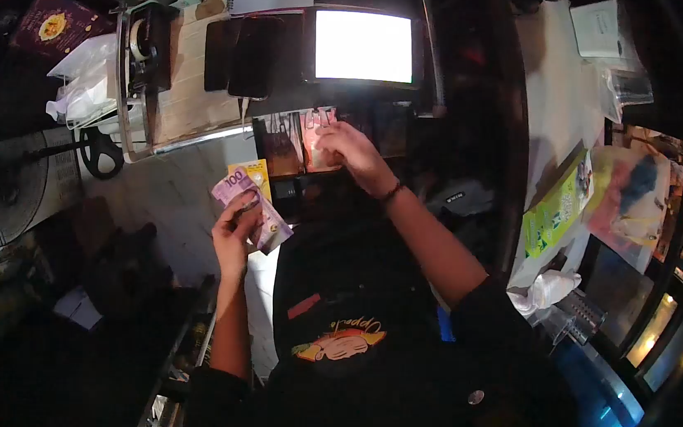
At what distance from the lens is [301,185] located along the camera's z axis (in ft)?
1.651

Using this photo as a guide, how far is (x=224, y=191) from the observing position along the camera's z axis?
0.384 metres

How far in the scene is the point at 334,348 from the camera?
0.829 feet

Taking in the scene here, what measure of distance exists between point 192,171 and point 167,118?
28.21 inches

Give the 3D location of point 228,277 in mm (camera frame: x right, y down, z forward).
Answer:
(-172, 100, 353)

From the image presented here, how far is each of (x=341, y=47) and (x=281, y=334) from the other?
20.52 inches

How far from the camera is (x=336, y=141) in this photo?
0.325 meters

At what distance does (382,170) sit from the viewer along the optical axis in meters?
0.330

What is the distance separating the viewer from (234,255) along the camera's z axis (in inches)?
13.92

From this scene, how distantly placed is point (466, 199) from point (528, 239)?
318 millimetres

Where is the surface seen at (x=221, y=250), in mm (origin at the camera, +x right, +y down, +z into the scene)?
(-182, 58, 355)

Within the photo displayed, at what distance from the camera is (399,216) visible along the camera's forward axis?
34.5cm

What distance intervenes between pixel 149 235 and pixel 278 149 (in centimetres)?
127.7

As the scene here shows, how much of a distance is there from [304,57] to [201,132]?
0.900 feet

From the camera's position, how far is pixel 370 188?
345 mm

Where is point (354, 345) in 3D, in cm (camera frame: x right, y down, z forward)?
(1.5, 14.5, 25.2)

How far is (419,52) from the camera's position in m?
0.361
